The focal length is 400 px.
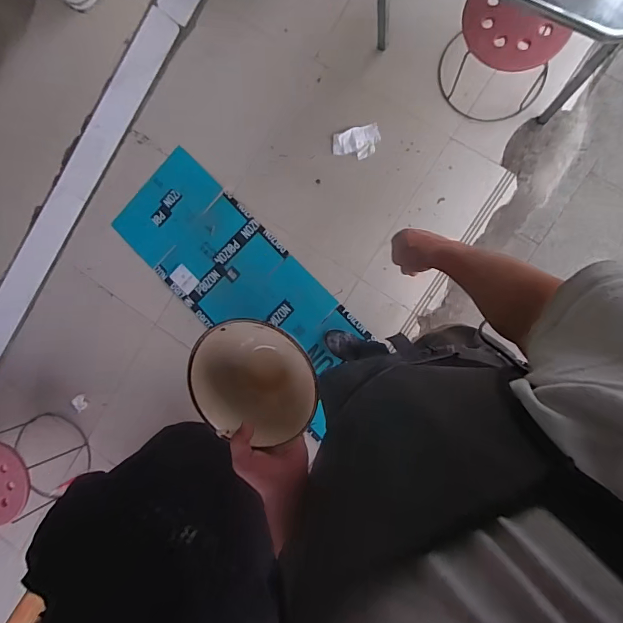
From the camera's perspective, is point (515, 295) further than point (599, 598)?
Yes

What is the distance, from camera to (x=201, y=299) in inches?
62.77

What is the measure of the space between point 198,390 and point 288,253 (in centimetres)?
106.4

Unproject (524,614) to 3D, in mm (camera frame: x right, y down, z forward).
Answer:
(87, 124, 164)

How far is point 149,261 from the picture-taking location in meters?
1.62

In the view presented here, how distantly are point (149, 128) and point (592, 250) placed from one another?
171.4 centimetres

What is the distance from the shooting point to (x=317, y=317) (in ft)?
4.95

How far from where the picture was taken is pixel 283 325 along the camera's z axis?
150.0 cm

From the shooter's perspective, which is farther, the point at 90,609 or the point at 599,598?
the point at 90,609

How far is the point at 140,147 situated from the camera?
1.60 meters

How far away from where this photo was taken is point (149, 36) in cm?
153.3

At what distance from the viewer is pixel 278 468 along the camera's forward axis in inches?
20.38

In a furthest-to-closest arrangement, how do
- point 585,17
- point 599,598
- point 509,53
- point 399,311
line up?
point 399,311 → point 509,53 → point 585,17 → point 599,598

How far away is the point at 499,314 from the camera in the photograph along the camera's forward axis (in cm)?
48.2

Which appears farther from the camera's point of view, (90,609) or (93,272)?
(93,272)

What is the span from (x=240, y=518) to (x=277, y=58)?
1547 mm

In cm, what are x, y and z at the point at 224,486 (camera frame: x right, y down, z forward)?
(-18.0, 36.4, 82.9)

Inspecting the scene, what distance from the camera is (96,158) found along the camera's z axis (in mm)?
1600

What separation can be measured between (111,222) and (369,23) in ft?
4.09

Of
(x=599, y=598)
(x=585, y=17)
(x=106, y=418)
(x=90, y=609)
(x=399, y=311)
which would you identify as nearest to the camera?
(x=599, y=598)

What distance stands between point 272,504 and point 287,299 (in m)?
1.06

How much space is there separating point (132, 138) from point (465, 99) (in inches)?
50.21

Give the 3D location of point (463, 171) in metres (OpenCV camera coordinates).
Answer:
(0.542, -0.497, 1.422)
